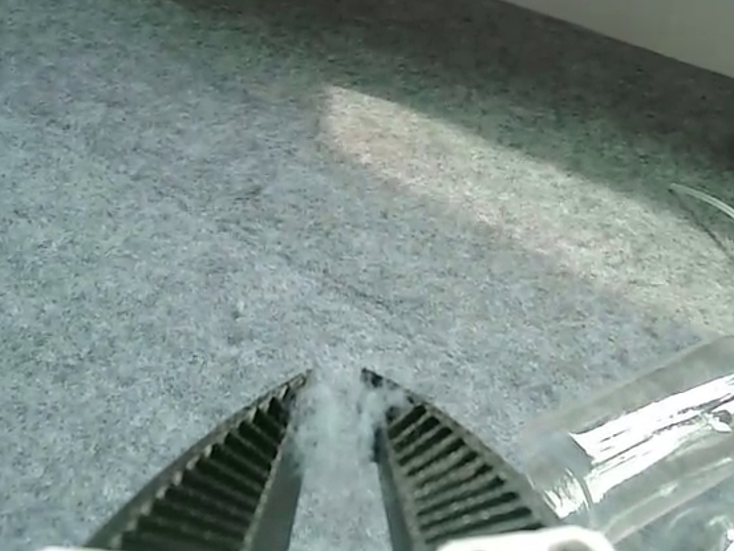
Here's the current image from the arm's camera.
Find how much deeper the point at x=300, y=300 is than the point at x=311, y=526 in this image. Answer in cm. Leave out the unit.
6.0
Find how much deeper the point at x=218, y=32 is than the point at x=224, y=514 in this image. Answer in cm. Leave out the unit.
29.9
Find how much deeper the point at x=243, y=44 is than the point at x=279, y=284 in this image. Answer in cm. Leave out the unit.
12.5
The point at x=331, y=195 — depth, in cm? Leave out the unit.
29.7
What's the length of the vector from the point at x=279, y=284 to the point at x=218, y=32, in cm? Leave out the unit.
21.7
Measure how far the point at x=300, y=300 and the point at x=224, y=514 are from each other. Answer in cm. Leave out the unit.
16.4
